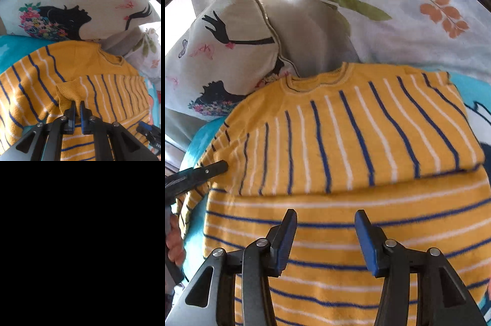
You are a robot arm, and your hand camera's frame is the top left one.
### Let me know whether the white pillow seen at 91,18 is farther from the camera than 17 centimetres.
No.

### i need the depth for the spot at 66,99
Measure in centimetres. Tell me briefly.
The spot at 66,99 lies at roughly 11.9 centimetres from the camera.

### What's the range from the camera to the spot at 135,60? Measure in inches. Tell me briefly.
The spot at 135,60 appears at a camera distance of 10.9 inches.

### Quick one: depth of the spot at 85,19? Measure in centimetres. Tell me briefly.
The camera sees the spot at 85,19 at a depth of 11.2 centimetres.

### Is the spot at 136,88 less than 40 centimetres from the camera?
Yes.

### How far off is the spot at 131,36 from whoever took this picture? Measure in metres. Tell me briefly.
The spot at 131,36 has a depth from the camera of 0.209 metres.

